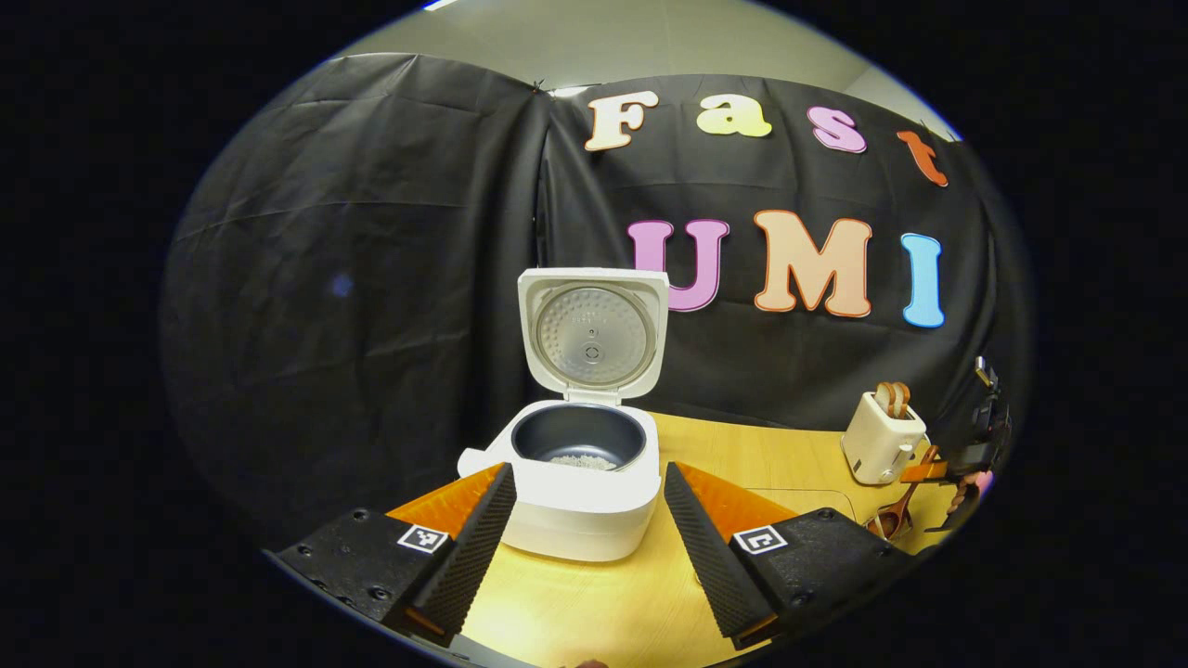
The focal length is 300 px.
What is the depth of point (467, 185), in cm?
63.9
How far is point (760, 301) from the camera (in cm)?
66.5
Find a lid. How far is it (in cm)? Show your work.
Location: (591, 309)
Edges: (522, 333), (663, 338)
Span in the image = sqrt((663 - 522)^2 + (338 - 333)^2) = 141 px
Actual span: about 22.8 cm
Distance from the camera = focal length * actual span / span in the image = 300 * 22.8 / 141 = 48.5 cm
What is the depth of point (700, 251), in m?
0.73
